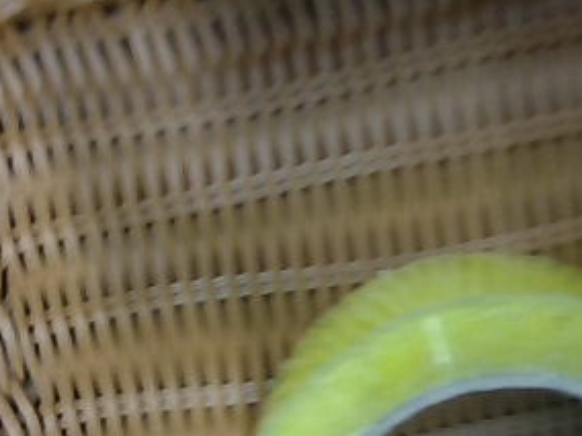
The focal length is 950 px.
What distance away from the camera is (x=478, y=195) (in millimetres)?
220

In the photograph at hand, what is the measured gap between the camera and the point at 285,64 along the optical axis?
0.720 ft

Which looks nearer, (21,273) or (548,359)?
(548,359)

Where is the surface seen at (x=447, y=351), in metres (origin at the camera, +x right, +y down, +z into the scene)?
(0.029, 0.025, 0.174)

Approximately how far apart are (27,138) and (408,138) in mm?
89

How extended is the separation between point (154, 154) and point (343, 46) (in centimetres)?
5.1

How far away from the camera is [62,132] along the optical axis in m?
0.224

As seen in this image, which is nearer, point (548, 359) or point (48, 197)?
point (548, 359)

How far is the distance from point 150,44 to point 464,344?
102mm

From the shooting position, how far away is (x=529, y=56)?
215mm

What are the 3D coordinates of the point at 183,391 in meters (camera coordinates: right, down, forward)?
(-0.026, 0.043, 0.231)

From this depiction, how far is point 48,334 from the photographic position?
0.761 ft

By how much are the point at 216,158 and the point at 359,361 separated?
0.226 ft

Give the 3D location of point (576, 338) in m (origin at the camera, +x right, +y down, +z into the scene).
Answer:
(0.052, 0.022, 0.171)

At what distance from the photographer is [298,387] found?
0.187m

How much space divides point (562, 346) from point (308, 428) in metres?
0.049

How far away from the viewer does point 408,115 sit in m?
0.219

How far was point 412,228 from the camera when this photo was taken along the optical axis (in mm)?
223

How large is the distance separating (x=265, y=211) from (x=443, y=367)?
0.224 feet

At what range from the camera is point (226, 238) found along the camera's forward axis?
226 millimetres
